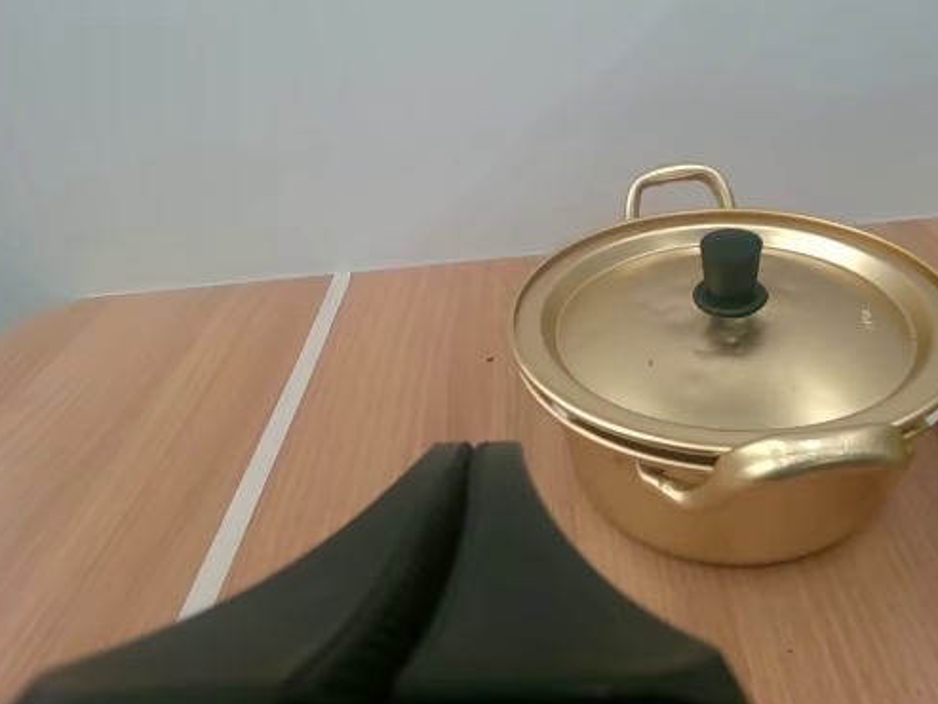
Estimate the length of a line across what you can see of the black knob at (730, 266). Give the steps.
Actual size ≈ 3.3 cm
Endpoints: (730, 229), (730, 318)
Apparent size = 318 − 229 = 89 px
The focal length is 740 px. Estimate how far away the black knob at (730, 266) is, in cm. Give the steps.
Distance from the camera = focal length × actual size / apparent size = 740 × 3.3 / 89 = 27.4 cm
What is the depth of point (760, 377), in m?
0.249
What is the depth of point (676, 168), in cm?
36.3
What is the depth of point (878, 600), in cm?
25.6
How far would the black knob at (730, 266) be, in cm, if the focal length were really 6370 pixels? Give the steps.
Distance from the camera = focal length × actual size / apparent size = 6370 × 3.3 / 89 = 236.2 cm
